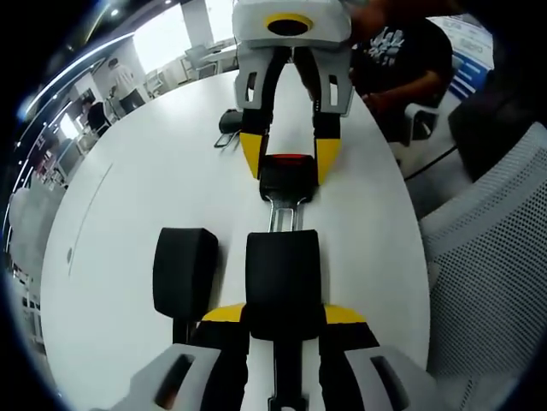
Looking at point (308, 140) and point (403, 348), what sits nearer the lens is point (403, 348).
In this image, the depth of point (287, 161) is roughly 6.3 inches.
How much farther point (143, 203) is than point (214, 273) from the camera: 1.8 inches.
